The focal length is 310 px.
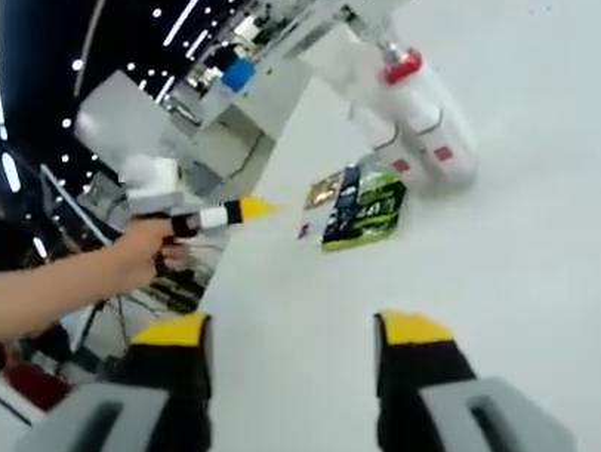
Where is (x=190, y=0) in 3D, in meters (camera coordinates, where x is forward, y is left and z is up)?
(4.033, 1.915, 3.791)

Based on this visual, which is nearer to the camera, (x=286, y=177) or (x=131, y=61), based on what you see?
(x=286, y=177)

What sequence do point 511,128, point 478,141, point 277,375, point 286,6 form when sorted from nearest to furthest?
point 511,128
point 478,141
point 277,375
point 286,6

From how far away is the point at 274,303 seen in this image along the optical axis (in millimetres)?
411

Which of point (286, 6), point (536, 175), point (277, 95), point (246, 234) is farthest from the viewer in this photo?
point (286, 6)

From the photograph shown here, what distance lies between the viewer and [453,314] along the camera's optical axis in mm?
220

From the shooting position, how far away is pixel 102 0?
2.151 meters

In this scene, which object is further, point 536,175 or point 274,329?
point 274,329

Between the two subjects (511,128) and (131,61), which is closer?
(511,128)

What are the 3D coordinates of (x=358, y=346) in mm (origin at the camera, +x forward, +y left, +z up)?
(272, -54, -114)

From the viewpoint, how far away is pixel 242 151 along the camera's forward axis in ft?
12.677

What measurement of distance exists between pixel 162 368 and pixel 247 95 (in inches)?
122.07

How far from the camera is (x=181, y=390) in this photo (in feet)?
0.220

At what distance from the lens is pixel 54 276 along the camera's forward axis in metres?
0.284

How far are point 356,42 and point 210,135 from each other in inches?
148.10

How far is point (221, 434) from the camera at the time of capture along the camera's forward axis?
0.312 m

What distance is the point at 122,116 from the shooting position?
3.899 meters

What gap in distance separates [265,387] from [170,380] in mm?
290

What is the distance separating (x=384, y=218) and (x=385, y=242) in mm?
30

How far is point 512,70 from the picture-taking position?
292 mm

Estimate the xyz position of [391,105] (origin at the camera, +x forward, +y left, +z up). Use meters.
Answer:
(0.253, -0.082, 0.105)

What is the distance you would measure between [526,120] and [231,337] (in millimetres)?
470

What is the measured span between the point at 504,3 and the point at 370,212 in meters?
0.479
